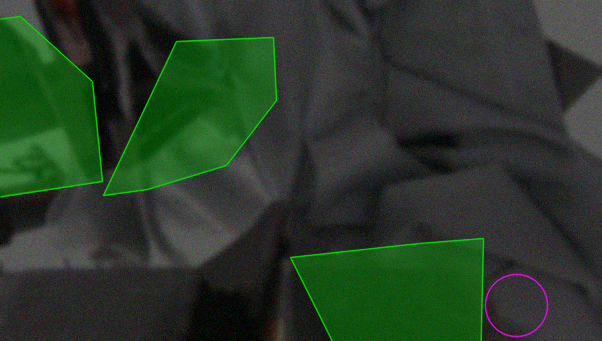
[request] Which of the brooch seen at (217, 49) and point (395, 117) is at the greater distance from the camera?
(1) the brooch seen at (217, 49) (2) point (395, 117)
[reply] 1
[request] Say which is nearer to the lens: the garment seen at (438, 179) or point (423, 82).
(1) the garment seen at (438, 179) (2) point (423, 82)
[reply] 1
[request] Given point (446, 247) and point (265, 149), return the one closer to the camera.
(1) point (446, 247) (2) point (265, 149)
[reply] 1
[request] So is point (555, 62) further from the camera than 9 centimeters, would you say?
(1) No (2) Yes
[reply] 2
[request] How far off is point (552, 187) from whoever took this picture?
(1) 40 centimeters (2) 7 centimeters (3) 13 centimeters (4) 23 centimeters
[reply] 3
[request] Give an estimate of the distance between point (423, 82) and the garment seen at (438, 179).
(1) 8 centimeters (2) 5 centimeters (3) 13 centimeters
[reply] 2
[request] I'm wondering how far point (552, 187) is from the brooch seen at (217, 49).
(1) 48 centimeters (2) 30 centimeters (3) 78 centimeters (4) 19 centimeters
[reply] 4
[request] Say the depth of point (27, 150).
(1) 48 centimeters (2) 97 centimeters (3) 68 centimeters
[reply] 1
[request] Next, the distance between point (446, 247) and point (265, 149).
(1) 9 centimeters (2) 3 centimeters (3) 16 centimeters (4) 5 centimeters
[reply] 1
